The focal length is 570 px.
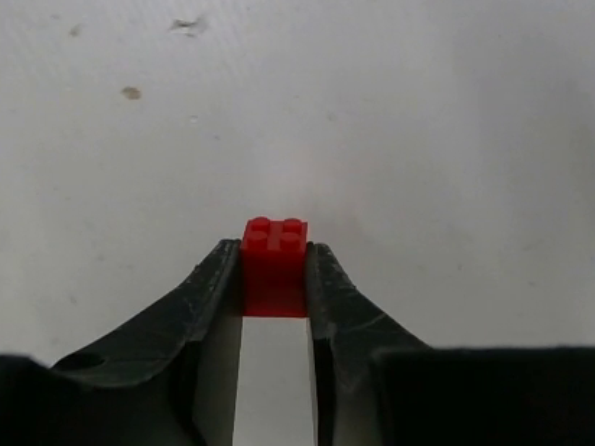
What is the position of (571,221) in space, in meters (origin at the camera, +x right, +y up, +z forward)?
(0.085, 0.001, 0.176)

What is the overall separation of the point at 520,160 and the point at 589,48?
0.04 m

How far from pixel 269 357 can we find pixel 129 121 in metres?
0.09

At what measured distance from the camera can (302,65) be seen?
165 millimetres

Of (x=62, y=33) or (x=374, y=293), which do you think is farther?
(x=374, y=293)

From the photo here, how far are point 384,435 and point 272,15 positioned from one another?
0.15m

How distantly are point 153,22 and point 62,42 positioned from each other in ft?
0.10

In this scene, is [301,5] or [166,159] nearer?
[301,5]

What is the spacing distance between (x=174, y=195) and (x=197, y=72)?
41 mm

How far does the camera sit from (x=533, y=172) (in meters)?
0.17

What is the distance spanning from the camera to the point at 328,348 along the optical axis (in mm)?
82

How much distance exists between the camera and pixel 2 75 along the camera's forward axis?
0.567ft

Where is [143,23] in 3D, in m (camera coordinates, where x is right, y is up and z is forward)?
(-0.046, 0.059, 0.164)

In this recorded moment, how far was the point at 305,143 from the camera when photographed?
17.3cm

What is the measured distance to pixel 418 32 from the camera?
159 millimetres

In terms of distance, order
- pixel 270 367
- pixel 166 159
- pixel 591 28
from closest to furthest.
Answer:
pixel 591 28
pixel 166 159
pixel 270 367

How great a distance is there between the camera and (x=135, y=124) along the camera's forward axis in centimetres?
17.5

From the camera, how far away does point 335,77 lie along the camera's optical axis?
0.542 ft

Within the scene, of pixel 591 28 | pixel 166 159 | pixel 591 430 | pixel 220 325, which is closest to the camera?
pixel 591 430

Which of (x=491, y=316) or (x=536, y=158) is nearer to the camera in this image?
(x=536, y=158)

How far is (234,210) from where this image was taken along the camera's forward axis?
183 mm

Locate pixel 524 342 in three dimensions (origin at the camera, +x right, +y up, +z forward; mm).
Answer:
(77, -40, 193)

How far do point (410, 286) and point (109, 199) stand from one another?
0.340ft
